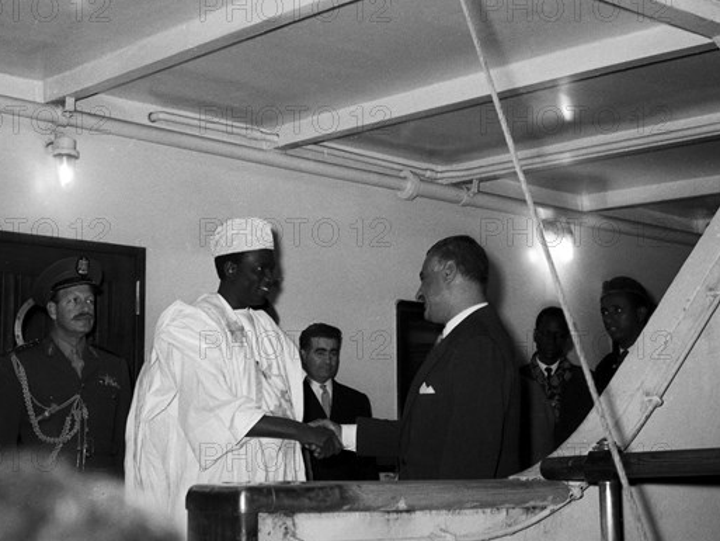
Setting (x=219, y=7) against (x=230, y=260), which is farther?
(x=219, y=7)

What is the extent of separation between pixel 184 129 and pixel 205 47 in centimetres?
173

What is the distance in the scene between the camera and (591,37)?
247 inches

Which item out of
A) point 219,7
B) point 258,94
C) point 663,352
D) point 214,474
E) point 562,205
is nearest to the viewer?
point 663,352

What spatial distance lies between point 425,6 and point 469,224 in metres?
4.40

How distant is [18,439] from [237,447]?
171cm

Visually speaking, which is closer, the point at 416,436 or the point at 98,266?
the point at 416,436

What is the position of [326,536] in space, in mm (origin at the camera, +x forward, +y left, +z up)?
(1818, 55, -436)

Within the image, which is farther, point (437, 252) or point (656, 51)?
point (656, 51)

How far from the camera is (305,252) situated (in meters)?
8.29

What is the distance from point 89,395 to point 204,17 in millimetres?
1990

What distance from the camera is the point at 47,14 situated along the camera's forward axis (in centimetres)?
561

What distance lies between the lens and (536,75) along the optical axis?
6.60 metres

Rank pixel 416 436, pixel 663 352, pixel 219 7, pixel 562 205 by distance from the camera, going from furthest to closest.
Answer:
pixel 562 205 → pixel 219 7 → pixel 416 436 → pixel 663 352

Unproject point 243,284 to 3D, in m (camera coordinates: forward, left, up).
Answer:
(4.26, 0.45, -0.05)

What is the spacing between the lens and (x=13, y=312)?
6.47 metres

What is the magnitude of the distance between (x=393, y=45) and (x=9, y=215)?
2424 mm

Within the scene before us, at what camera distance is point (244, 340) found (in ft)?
13.6

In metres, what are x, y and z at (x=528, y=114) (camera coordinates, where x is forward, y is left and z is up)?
(7.92, -1.20, 1.11)

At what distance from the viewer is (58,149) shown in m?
6.46

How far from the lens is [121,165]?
6.98 meters

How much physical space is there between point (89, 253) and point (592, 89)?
3417 mm

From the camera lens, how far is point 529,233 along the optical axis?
10600mm
